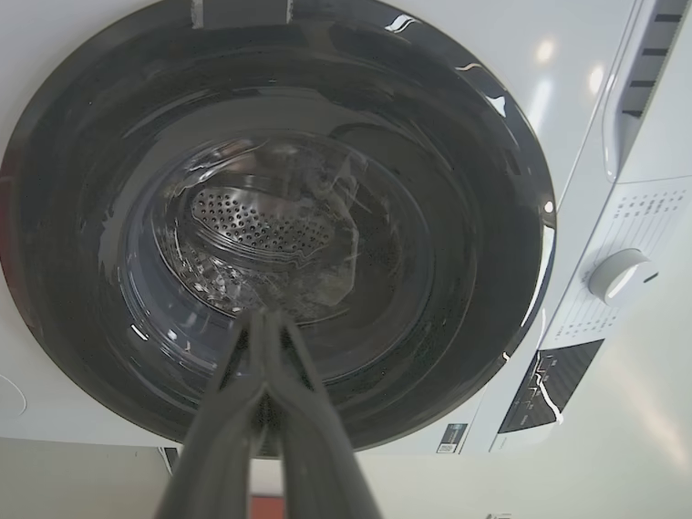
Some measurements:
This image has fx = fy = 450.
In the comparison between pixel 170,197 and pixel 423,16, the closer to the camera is pixel 423,16.
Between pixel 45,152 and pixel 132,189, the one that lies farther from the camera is pixel 132,189.
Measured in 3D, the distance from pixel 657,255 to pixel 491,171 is 24.5 cm.
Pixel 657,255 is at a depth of 50.6 cm.
